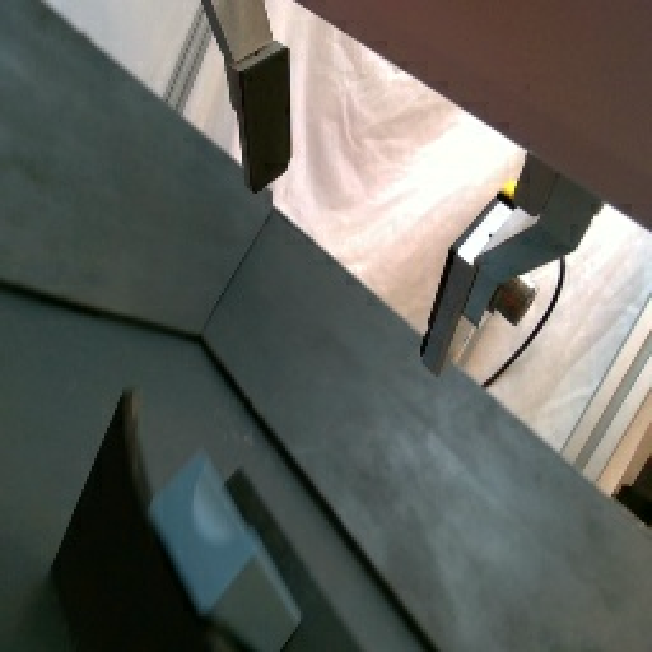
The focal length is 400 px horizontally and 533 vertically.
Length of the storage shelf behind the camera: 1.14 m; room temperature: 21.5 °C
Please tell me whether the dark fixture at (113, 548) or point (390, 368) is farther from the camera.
point (390, 368)
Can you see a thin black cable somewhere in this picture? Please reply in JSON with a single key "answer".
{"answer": "yes"}
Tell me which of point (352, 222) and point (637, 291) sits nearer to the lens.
point (637, 291)
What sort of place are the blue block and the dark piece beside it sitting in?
They are inside a dark grey bin or box with raised walls.
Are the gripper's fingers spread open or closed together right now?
Open, fingers apart
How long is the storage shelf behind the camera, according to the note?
1.14 m
